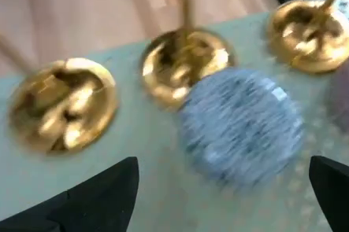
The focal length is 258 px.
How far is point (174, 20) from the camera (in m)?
0.374
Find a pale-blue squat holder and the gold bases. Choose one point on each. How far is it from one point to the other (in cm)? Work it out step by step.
Pale-blue squat holder: at (240, 132), depth ≈ 12.3 cm
Gold bases: at (66, 104), depth ≈ 15.8 cm
Gap across the image ≈ 10.4 cm
Depth gap = 15.8 − 12.3 = 3.5 cm
Total distance = √(gap across the image² + depth gap²) = √(10.4² + 3.5²) = 11.0 cm
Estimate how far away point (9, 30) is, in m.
0.359
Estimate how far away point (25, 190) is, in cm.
14.7
